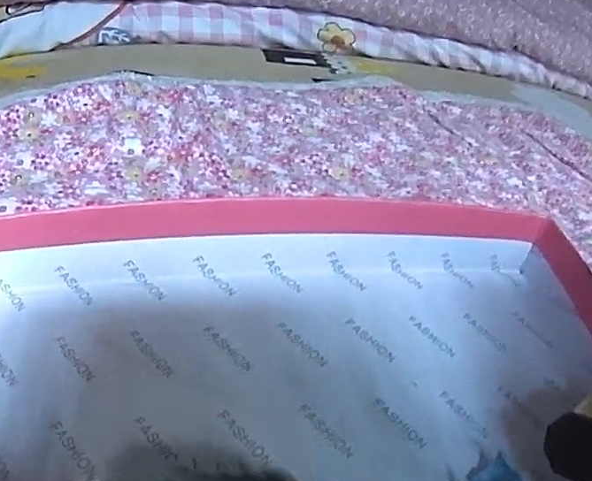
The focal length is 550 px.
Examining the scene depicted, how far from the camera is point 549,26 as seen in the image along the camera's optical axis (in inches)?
28.37

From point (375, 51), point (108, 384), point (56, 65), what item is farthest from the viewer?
point (375, 51)

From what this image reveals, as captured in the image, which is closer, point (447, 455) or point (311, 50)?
point (447, 455)

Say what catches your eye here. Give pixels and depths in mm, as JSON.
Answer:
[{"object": "pink-rimmed box", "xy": [226, 218], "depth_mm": 201}]

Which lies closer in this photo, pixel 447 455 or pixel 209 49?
pixel 447 455

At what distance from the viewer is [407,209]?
0.716 feet

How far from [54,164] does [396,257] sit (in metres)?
0.204

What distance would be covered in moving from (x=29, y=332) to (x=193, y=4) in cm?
54.5

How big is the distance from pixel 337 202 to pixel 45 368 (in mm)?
123

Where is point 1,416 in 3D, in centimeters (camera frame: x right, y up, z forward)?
(-9.3, -5.3, 14.6)

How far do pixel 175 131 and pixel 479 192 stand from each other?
0.200 m

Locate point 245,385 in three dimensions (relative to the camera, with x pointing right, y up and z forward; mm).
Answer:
(-16, -48, 173)

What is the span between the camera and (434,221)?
224 millimetres

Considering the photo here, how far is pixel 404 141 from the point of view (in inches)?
15.98

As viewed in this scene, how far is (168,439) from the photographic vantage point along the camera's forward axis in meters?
0.153

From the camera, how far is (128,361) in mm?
171

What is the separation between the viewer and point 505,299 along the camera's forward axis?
0.754ft

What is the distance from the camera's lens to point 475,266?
239 millimetres
